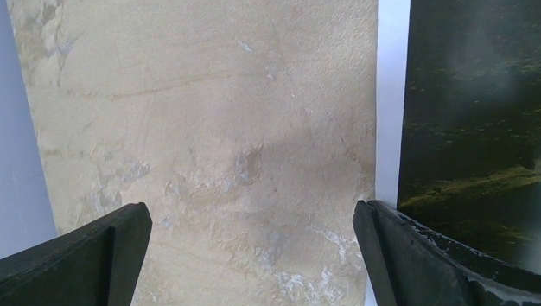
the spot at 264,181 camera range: 0.177 m
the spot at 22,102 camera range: 0.295 m
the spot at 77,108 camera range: 0.252 m
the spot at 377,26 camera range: 0.138 m
